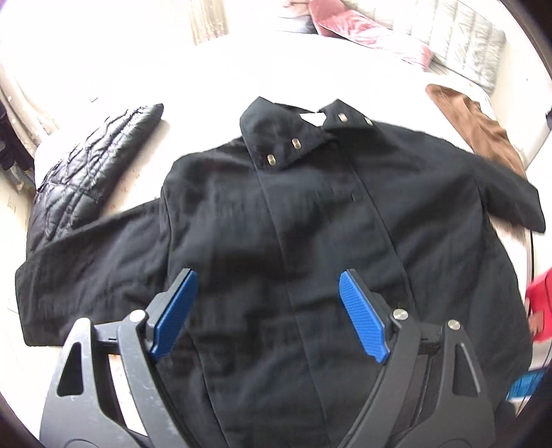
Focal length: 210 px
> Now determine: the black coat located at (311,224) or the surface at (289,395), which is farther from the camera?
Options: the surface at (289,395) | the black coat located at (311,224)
the black coat located at (311,224)
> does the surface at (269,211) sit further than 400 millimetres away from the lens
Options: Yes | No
No
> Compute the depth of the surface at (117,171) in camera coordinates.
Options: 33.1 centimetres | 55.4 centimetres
33.1 centimetres
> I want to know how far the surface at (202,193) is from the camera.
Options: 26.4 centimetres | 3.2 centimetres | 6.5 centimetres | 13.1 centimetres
26.4 centimetres
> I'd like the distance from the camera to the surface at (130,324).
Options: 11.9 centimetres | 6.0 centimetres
6.0 centimetres
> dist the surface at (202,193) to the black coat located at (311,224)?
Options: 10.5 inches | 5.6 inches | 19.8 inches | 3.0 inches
5.6 inches
